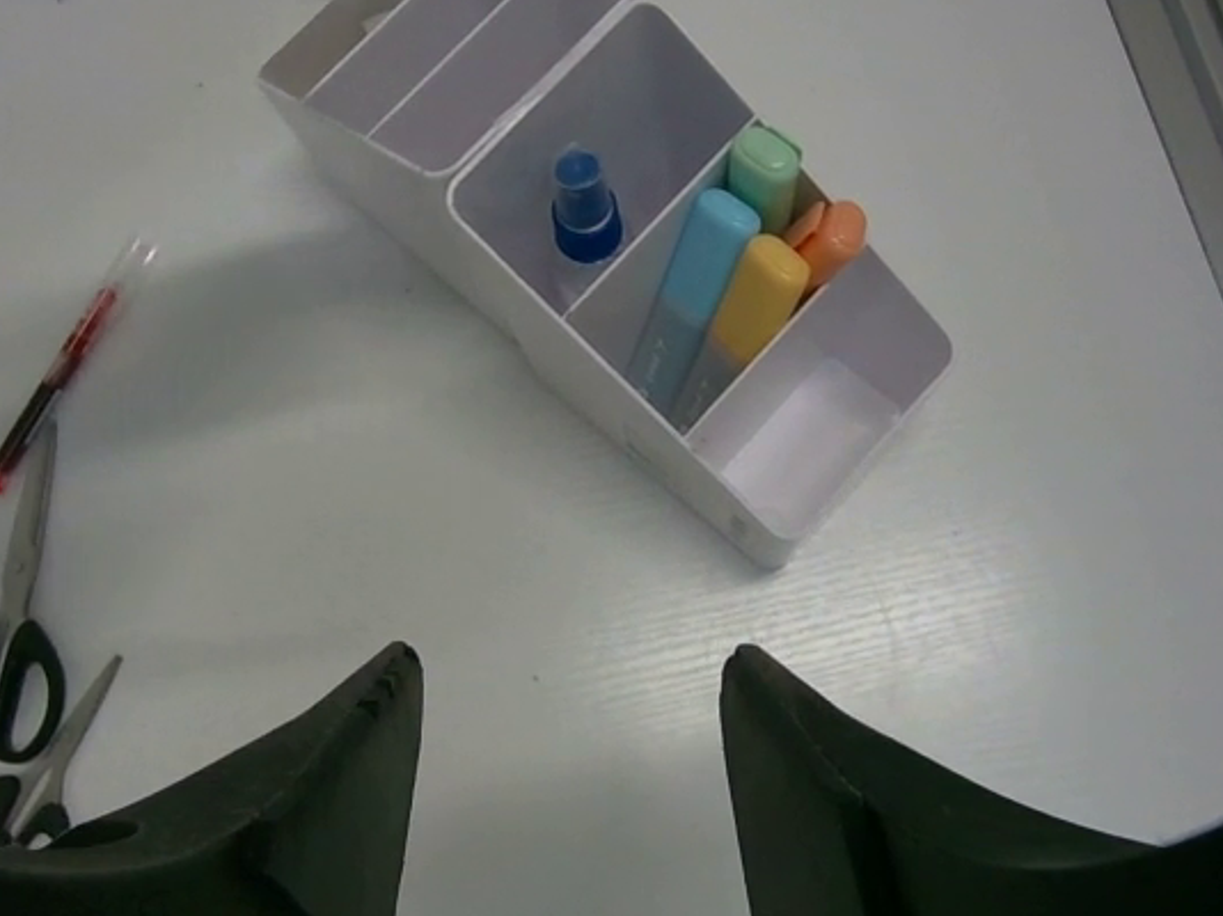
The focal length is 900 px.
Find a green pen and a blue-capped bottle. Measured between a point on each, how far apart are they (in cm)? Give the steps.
Green pen: pixel (766, 161), depth ~ 27.8 cm
Blue-capped bottle: pixel (582, 209), depth ~ 27.9 cm
Offset in the image plane ~ 5.9 cm
Depth offset = 27.9 - 27.8 = 0.1 cm
Distance = sqrt(offset in the image plane**2 + depth offset**2) = sqrt(5.9**2 + 0.1**2) = 5.9 cm
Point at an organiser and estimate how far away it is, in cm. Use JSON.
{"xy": [440, 115], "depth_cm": 31.3}
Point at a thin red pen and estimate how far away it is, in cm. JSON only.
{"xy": [120, 287], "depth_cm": 43.4}
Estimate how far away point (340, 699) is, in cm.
11.7
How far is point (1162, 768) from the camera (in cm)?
33.5
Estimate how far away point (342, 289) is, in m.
0.420
